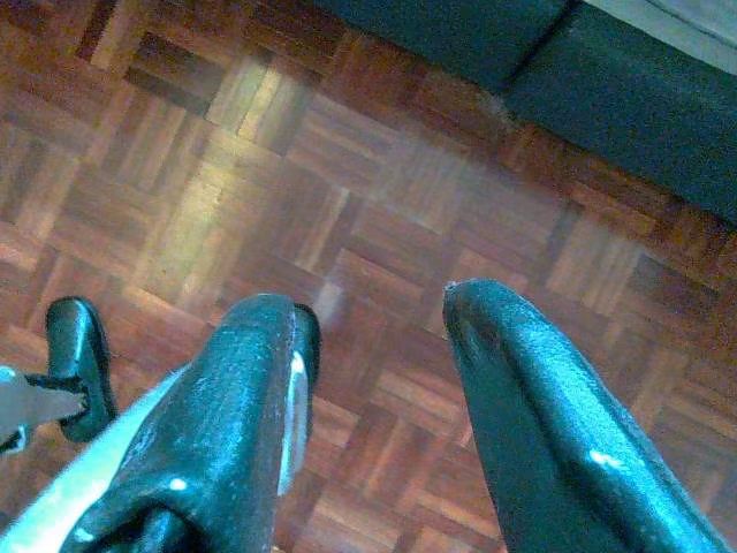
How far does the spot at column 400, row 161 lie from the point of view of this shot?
About 65.6 cm.
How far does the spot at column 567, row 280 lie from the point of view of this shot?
About 67.2 cm.
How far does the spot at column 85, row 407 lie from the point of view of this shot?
About 62.5 cm.
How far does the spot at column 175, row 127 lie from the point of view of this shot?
About 65.4 cm.
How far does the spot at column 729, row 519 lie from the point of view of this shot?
About 69.4 cm.
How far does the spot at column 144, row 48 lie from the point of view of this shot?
About 65.4 cm.
